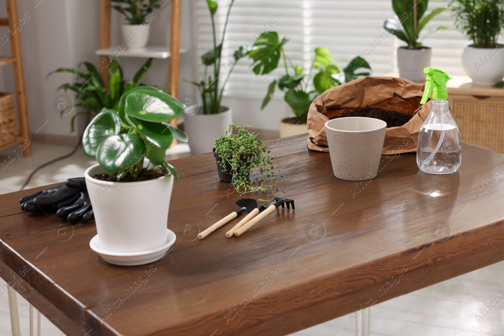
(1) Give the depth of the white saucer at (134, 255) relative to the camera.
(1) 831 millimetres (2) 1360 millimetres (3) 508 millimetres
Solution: (2) 1360 millimetres
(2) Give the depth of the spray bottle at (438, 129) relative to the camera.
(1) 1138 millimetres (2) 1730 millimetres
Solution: (2) 1730 millimetres
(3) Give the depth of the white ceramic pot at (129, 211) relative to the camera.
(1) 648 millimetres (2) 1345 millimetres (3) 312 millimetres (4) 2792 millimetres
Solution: (2) 1345 millimetres
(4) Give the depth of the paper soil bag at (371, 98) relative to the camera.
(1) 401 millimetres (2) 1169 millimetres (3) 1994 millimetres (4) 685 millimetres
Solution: (3) 1994 millimetres
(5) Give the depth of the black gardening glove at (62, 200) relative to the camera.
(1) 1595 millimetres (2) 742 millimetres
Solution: (1) 1595 millimetres
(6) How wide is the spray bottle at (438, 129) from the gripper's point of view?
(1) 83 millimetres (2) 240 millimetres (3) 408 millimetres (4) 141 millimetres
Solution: (1) 83 millimetres
